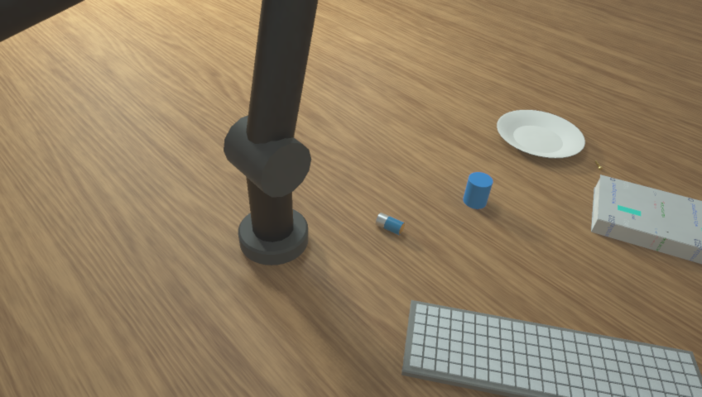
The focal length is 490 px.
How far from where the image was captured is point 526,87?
4.607 ft

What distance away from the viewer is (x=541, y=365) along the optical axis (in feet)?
2.37

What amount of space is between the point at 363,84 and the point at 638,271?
0.81 metres

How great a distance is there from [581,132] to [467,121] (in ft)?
0.89

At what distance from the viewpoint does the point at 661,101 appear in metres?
1.38

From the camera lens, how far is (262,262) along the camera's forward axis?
85.8 cm

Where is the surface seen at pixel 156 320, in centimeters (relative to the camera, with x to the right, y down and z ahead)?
(-30.3, 19.0, 77.1)

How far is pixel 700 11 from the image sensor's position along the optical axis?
1.94 meters

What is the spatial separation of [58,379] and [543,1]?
200.4 cm

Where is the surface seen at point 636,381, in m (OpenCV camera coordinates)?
(0.410, 0.264, 0.711)

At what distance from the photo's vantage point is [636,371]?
72.2 centimetres

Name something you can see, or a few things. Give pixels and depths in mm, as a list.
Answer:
- plate (540, 133): 1218 mm
- cylinder (478, 190): 970 mm
- keyboard (539, 358): 735 mm
- battery (390, 223): 926 mm

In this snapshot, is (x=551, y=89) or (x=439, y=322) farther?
(x=551, y=89)

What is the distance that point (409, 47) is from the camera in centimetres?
156.9

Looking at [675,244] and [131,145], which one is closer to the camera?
[675,244]

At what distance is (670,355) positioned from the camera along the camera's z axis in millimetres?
746

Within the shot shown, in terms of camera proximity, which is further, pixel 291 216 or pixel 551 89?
pixel 551 89

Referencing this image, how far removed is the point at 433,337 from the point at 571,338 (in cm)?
21.5
